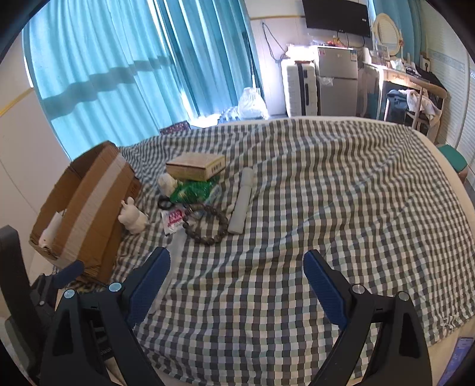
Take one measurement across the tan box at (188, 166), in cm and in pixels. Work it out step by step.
Real size ≈ 12.5 cm
Edges: (165, 166), (225, 166)
Size in pixels = 225 - 165 = 60 px
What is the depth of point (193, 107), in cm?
200.9
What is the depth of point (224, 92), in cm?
188.1
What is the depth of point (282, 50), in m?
1.366
